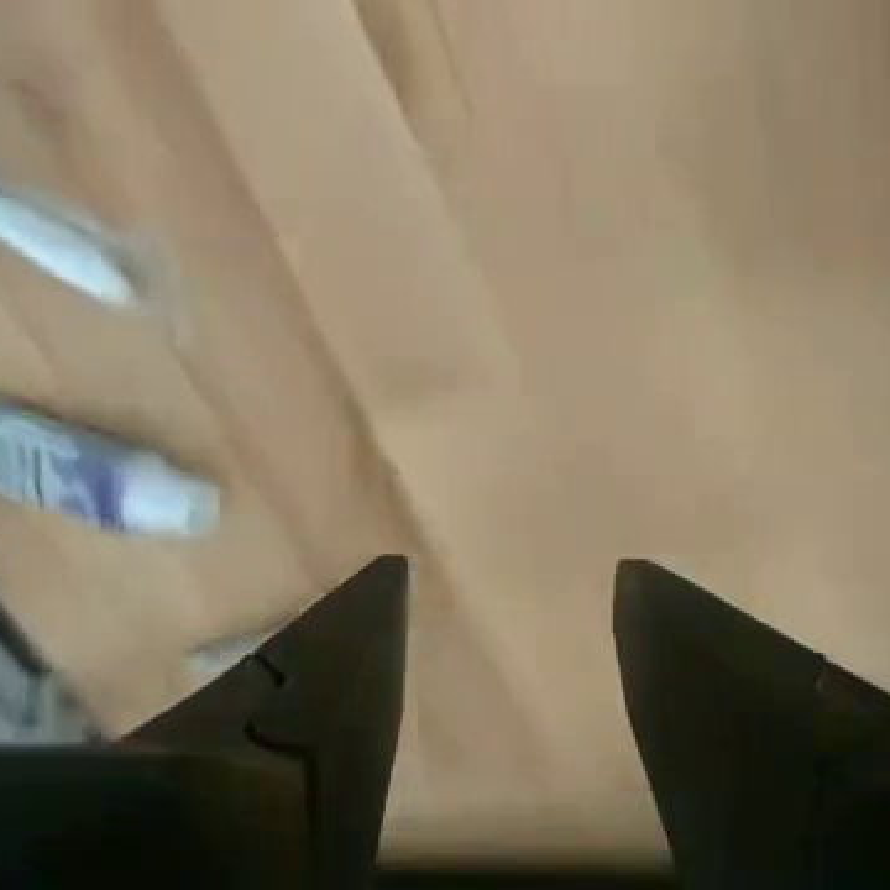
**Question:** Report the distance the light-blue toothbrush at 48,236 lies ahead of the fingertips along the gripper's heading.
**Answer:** Still 11.5 cm.

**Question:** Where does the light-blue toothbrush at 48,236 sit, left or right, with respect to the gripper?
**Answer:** Left, judging by the image.

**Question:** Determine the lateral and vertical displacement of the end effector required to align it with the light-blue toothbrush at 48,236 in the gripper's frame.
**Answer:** Move 11.4 cm to the left and 3.5 cm up.

